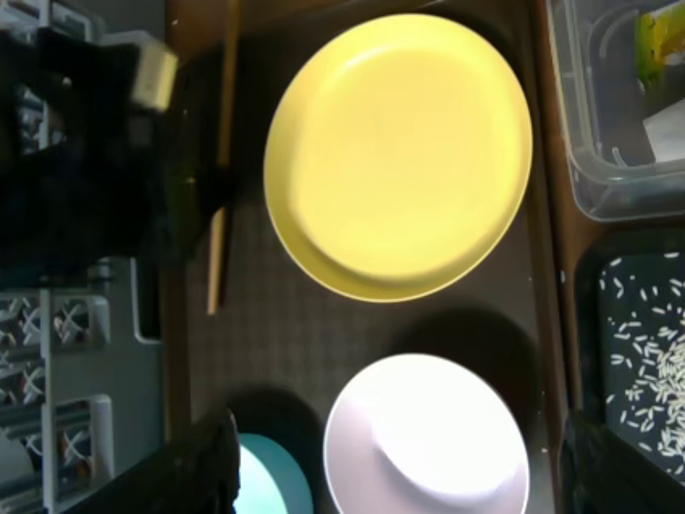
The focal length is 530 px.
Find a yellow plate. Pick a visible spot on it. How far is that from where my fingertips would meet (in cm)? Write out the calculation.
Where the fingertips would meet: pixel (391, 455), depth: about 9.5 cm
Yellow plate: pixel (399, 152), depth: about 35.1 cm
Ahead = object depth - fingertip depth = 35.1 - 9.5 = 25.6 cm
Right of the fingertips: about 0.5 cm
Down from the fingertips: about -10.8 cm
Distance = sqrt(ahead^2 + right^2 + down^2) = sqrt(25.6^2 + 0.5^2 + (-10.8)^2) = 27.8 cm
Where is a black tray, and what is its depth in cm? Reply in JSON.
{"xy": [291, 338], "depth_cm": 37.9}
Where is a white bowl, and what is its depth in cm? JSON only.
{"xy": [427, 472], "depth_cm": 32.7}
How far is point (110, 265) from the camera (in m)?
0.383
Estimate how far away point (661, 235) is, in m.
0.286
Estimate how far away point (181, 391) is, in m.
0.412
